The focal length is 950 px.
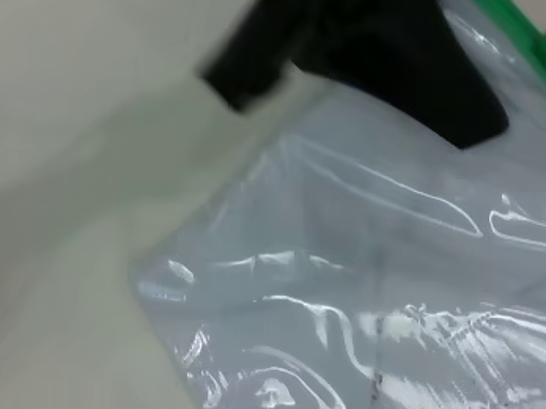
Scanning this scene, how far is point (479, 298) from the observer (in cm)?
42.6

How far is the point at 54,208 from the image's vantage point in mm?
527

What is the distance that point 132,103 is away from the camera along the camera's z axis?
55.1 centimetres

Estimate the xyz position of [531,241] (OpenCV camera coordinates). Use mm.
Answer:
(114, 17, 433)

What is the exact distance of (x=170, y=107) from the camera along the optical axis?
1.777 feet

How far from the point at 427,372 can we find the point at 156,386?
0.127 metres

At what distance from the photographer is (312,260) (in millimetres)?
462

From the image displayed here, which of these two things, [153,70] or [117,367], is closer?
[117,367]

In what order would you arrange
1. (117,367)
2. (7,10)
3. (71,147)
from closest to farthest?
(117,367) → (71,147) → (7,10)

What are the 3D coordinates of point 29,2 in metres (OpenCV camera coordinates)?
(-0.158, -0.131, 0.624)

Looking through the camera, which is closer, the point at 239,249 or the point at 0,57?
the point at 239,249

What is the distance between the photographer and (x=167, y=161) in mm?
521

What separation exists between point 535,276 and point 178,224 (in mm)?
179

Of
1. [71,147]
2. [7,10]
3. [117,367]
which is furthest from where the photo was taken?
[7,10]

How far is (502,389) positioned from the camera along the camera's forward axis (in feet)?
1.320

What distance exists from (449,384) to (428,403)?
0.012 metres

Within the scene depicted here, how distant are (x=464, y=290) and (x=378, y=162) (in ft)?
0.276

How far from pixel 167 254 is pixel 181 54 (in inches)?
5.27

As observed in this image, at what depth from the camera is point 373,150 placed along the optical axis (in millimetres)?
485

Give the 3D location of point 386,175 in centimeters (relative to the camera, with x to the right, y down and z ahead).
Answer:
(5.5, -1.4, 47.5)

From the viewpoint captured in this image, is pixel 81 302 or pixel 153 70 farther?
pixel 153 70

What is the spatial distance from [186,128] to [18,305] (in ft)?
0.437

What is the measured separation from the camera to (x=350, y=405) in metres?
0.417
